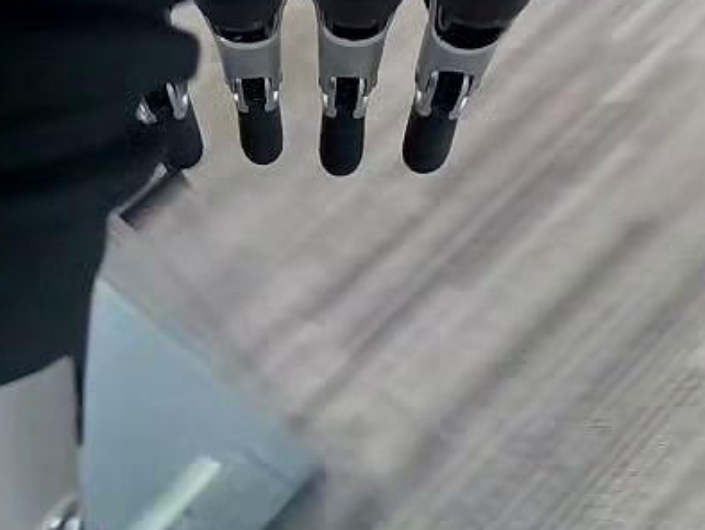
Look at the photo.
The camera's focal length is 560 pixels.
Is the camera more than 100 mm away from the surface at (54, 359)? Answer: No
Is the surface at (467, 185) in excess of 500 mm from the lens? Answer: Yes
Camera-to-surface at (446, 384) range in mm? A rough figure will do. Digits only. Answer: 536
